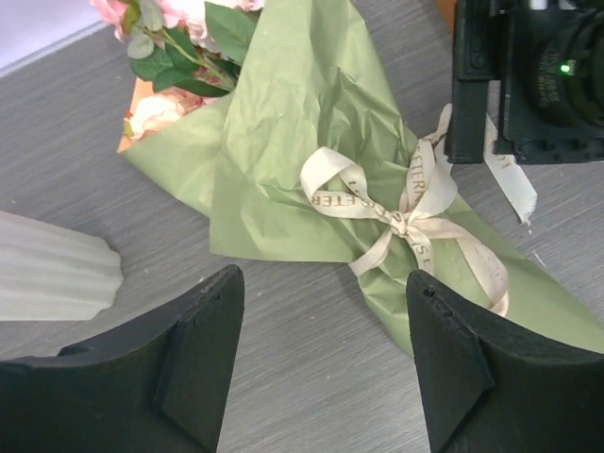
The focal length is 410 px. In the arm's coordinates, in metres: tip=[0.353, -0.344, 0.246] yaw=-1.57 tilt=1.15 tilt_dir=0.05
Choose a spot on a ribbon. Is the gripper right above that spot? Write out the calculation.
Ribbon: pixel (414, 222)
Going straight down, the gripper lands at: (351, 316)
Error right in the picture ≈ 0.050 m
Error up in the picture ≈ 0.063 m
Picture right, in the arm's axes = (cos(yaw), sin(yaw)) = (cos(-1.57), sin(-1.57)) = (0.001, -1.000)
Picture up, in the arm's axes = (-sin(yaw), cos(yaw)) = (1.000, 0.001)
Move = error right · picture right + error up · picture up = 0.050 · (0.001, -1.000) + 0.063 · (1.000, 0.001) = (0.063, -0.050) m
New position = tip + move = (0.353, -0.344) + (0.063, -0.050) = (0.416, -0.394) m
Distance to move = √(0.063² + (-0.050)²) = 0.080 m
Lined up (within 0.02 m)? 0.080 ≥ 0.02, so no
